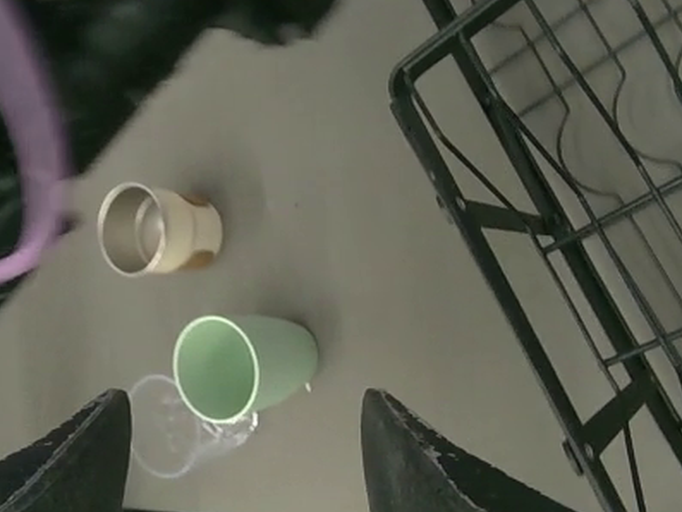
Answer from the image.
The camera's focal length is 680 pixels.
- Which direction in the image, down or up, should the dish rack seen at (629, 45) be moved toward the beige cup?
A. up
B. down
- B
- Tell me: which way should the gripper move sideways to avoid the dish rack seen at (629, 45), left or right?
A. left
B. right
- A
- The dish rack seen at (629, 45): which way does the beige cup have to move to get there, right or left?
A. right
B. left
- A
